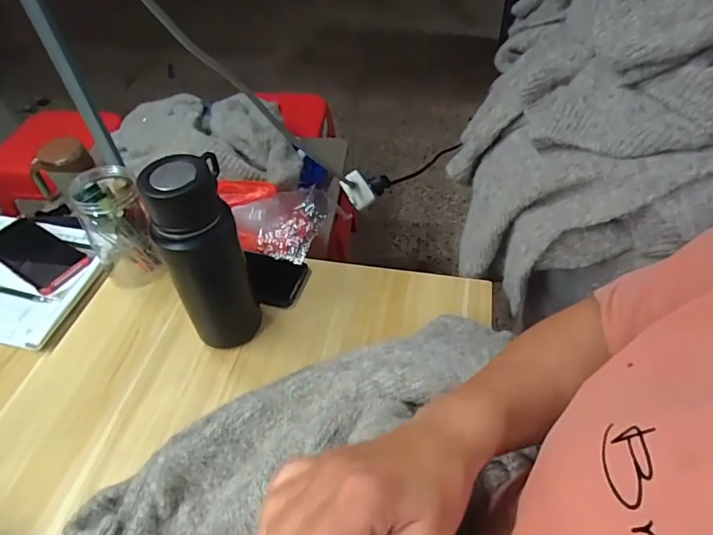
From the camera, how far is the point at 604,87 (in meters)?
0.543

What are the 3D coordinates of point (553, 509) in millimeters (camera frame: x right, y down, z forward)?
(94, 115, 234)

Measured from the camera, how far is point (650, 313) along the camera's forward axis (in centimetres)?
29.2

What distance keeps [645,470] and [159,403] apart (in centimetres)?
52.8

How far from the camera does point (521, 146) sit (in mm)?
612

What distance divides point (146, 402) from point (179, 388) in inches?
1.55

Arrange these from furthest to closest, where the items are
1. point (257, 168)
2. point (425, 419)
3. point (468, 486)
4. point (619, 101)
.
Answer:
point (257, 168), point (619, 101), point (425, 419), point (468, 486)

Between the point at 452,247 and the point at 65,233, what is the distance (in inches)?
45.26

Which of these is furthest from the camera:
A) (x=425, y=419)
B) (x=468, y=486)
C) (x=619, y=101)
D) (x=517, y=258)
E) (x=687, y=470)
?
(x=517, y=258)

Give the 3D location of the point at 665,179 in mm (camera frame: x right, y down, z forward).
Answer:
(309, -89, 480)

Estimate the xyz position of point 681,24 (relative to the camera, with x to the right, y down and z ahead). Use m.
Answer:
(0.318, -0.238, 0.465)

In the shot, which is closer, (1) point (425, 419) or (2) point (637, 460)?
(2) point (637, 460)

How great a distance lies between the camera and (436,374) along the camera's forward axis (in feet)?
1.466

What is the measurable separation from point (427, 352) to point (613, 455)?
0.885 feet

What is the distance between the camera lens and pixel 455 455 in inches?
10.07

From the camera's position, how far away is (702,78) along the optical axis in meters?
0.461

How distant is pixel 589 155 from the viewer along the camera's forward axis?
1.732ft

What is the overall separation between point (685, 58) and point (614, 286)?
0.962ft

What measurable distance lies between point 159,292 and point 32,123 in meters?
0.906

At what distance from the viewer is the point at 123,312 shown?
0.635m

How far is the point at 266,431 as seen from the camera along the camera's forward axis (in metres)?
0.485

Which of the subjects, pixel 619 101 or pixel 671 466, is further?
pixel 619 101

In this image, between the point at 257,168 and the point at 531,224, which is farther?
the point at 257,168
